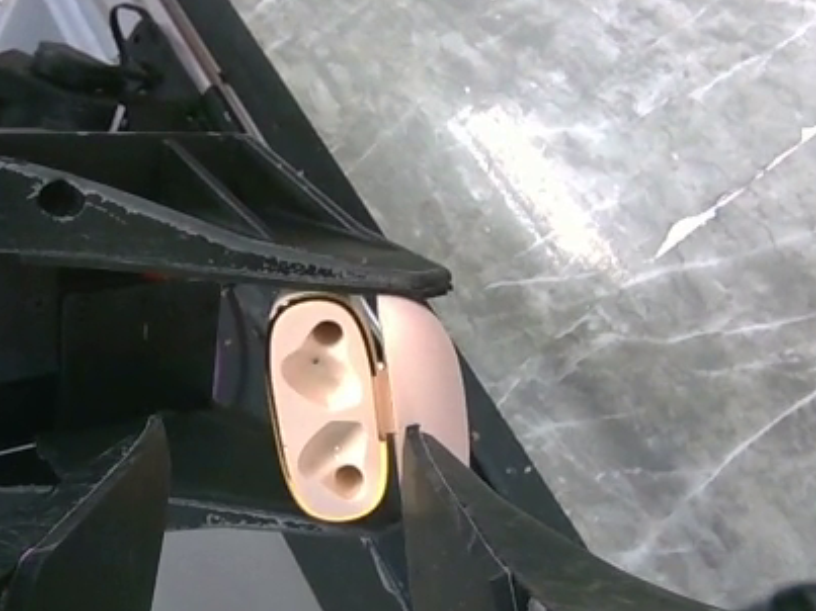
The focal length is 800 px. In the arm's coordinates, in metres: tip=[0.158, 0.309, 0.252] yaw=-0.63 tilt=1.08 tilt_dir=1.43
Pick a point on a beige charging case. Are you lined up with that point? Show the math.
Beige charging case: at (361, 375)
Where the gripper would land, going straight down: (349, 440)
Error right in the picture ~ 0.002 m
Error up in the picture ~ 0.013 m
Picture right, in the arm's axes = (cos(yaw), sin(yaw)) = (cos(-0.63), sin(-0.63)) = (0.808, -0.589)
Picture up, in the arm's axes = (-sin(yaw), cos(yaw)) = (0.589, 0.808)
Move = error right * picture right + error up * picture up = 0.002 * (0.808, -0.589) + 0.013 * (0.589, 0.808) = (0.009, 0.009) m
New position = tip + move = (0.158, 0.309) + (0.009, 0.009) = (0.167, 0.318) m
Length of the move = sqrt(0.009**2 + 0.009**2) = 0.013 m
Lined up (within 0.02 m)? 0.013 < 0.02, so yes
